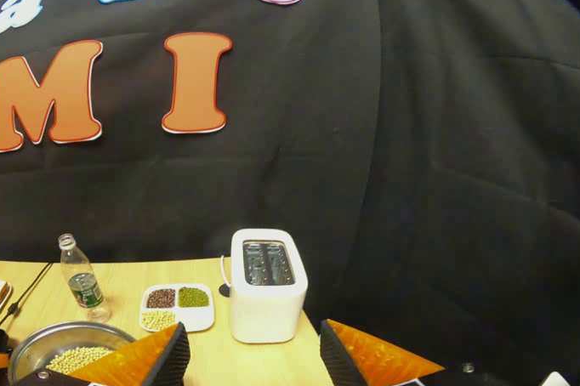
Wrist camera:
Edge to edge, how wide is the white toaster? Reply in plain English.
Best guess: 11.7 cm.
